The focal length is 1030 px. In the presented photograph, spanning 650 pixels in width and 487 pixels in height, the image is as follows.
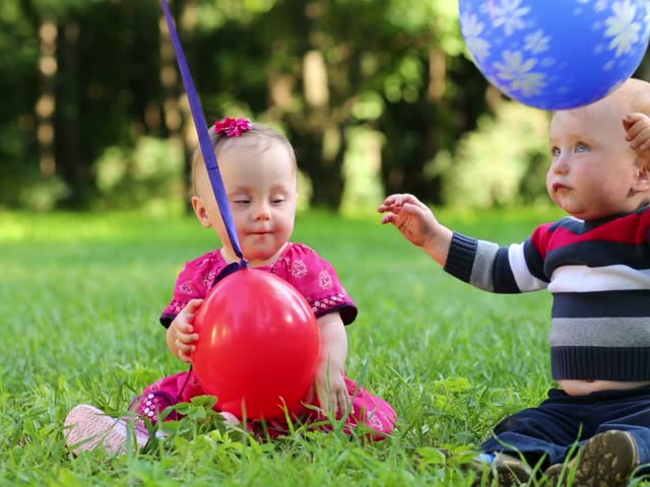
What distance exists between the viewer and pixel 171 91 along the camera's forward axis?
70.3 ft

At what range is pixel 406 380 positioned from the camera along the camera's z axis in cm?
312

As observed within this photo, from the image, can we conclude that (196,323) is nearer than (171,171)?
Yes

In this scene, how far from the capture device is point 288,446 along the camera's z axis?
2.55 m

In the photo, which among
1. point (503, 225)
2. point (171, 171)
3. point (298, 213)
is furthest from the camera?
point (171, 171)

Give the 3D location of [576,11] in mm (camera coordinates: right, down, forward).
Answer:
(556, -514, 2271)

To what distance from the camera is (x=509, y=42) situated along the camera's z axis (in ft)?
7.66

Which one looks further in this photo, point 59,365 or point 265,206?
point 59,365

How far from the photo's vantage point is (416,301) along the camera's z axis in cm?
569

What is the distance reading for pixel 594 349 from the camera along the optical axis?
8.46ft

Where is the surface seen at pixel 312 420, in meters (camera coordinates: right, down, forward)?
(-0.03, 0.47, 2.76)

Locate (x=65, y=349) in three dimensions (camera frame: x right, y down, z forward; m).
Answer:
(-0.99, 0.41, 3.97)

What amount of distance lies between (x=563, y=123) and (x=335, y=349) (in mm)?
842

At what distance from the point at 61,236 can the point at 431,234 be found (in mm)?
10862

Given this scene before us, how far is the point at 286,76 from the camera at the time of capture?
67.7 feet

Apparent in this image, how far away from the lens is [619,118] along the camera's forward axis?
2565 millimetres

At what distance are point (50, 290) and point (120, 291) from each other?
0.54m

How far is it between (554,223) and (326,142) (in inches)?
609

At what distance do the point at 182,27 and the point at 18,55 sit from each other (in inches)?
217

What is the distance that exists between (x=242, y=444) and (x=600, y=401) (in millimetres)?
903

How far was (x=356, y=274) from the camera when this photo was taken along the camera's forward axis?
7731mm

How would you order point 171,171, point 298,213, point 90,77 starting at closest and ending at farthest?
point 298,213, point 171,171, point 90,77

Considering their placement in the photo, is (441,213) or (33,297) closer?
(33,297)
